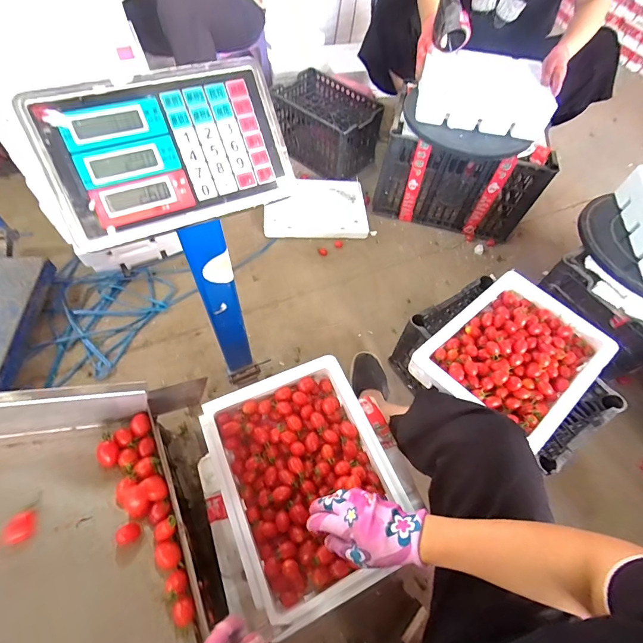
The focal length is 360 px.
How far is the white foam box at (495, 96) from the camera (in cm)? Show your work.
Endpoints: (418, 82), (557, 106)
Physical size ≈ 39.7 cm
Apparent size = sqrt((557 - 418)^2 + (106 - 82)^2) = 141 px
Distance = focal length * physical size / apparent size = 360 * 39.7 / 141 = 101.4 cm
